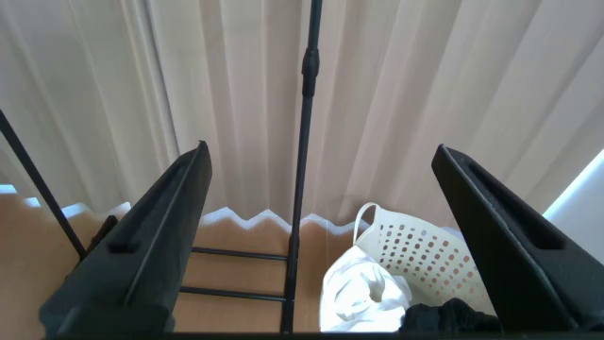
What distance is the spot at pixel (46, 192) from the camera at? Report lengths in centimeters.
90.5 centimeters
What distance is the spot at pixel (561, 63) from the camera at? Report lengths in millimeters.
853 millimeters
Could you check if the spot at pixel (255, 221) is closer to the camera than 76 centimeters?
No
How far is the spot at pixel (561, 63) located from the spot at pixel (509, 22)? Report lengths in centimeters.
21.7 centimeters
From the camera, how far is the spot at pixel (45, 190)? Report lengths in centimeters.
90.0 centimeters
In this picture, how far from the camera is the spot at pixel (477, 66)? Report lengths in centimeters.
86.6 centimeters
